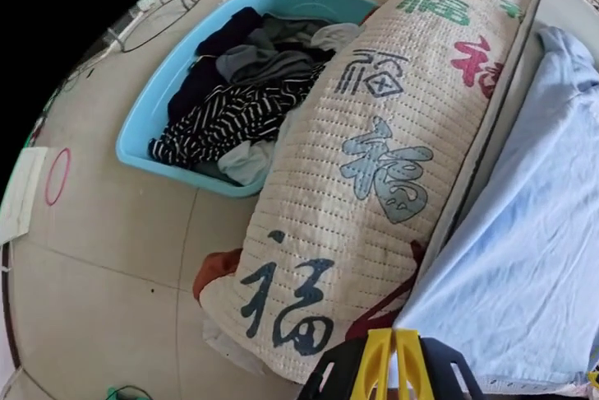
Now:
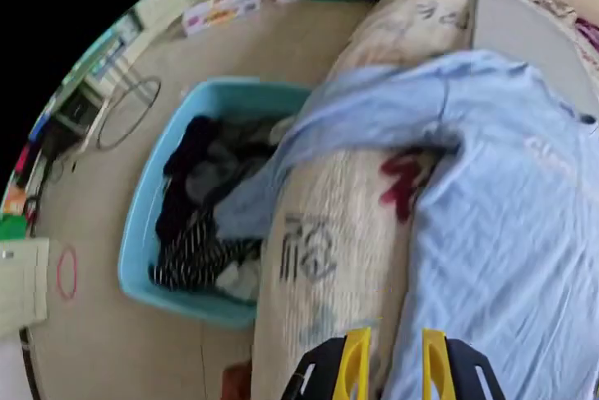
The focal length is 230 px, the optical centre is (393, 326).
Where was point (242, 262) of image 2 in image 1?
[255, 143]
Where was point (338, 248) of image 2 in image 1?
[406, 86]
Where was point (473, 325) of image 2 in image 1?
[519, 204]
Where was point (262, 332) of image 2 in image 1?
[290, 149]
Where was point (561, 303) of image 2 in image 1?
[585, 234]
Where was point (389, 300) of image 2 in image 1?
[445, 147]
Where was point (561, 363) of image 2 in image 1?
[576, 296]
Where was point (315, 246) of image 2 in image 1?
[383, 78]
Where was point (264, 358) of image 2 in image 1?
[284, 176]
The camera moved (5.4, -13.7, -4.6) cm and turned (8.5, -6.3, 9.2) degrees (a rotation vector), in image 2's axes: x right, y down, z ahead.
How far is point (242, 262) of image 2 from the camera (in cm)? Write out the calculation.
Same point in image 1: (255, 143)
Lens distortion: too large to triangulate
Depth ≈ 49.3 cm
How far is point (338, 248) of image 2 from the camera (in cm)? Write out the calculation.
Same point in image 1: (406, 86)
Lens distortion: too large to triangulate
Depth ≈ 23.9 cm
